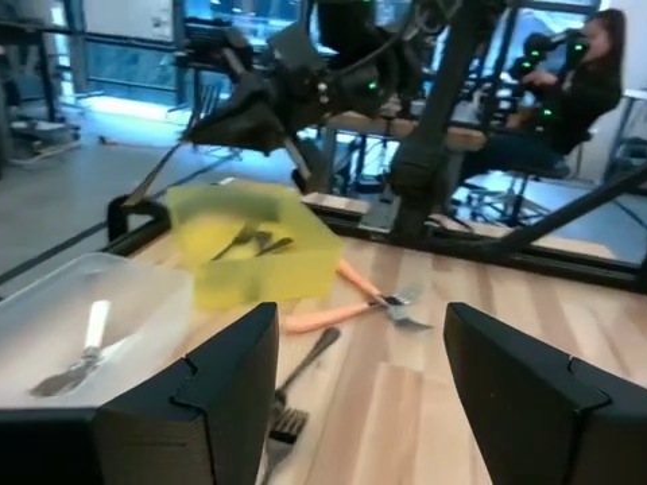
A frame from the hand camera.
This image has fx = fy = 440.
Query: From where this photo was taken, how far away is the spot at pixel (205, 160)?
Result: Approx. 3738 mm
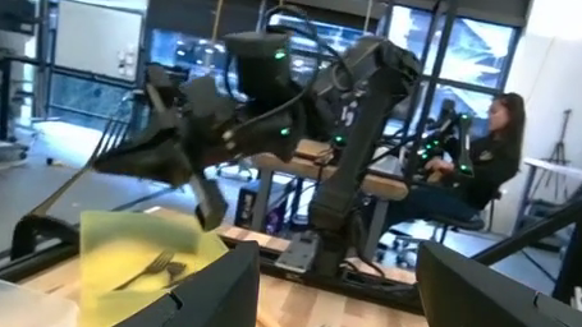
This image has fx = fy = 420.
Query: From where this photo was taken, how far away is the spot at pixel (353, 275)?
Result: Approx. 685 mm
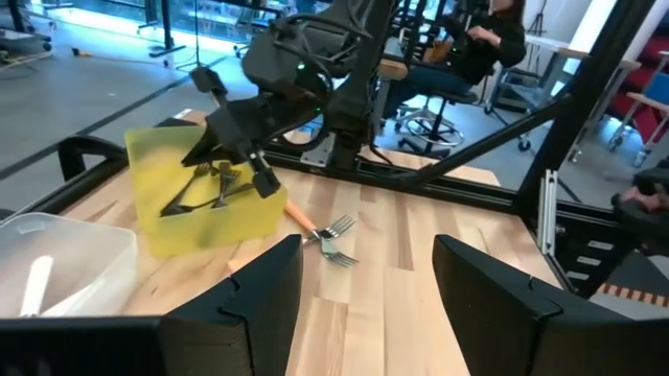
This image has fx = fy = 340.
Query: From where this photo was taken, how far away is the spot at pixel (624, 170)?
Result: Approx. 3373 mm
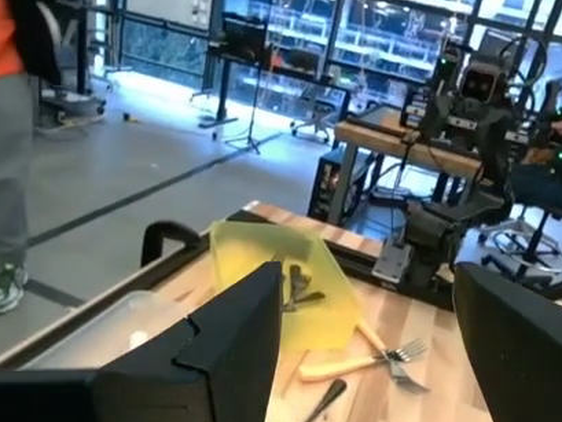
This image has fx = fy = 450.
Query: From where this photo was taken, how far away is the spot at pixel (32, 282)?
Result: Approx. 1941 mm
